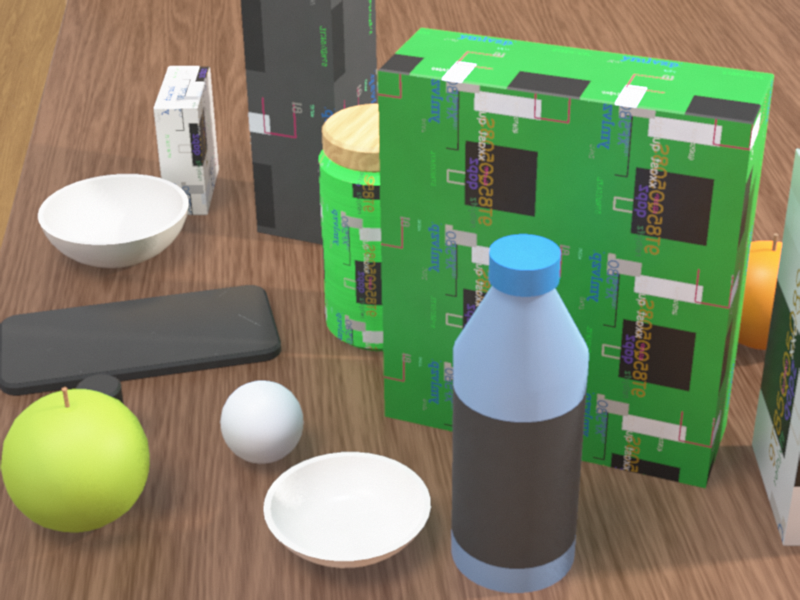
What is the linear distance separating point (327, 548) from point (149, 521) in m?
0.093

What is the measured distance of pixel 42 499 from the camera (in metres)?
0.668

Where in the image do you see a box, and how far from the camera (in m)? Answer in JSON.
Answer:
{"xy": [188, 134], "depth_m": 0.948}

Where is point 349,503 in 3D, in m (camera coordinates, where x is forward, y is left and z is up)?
(0.714, 0.025, -0.102)

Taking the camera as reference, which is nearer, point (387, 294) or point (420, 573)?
point (420, 573)

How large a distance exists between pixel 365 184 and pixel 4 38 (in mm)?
2309

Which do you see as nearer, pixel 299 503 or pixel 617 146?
pixel 617 146

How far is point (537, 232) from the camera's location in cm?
68.6

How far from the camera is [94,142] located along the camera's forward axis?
1080mm

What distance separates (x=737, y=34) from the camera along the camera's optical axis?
1252mm

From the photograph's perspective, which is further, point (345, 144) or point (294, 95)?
point (294, 95)

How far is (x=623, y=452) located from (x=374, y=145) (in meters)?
0.209

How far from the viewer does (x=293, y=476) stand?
27.93 inches

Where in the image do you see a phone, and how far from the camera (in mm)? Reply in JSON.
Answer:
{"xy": [137, 339], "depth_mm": 835}

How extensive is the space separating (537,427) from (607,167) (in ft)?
0.419

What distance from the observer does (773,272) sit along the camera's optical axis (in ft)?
2.620

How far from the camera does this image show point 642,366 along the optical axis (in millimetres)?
702

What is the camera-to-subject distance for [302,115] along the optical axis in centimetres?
89.7

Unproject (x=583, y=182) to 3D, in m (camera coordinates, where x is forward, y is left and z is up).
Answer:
(0.663, -0.085, 0.055)
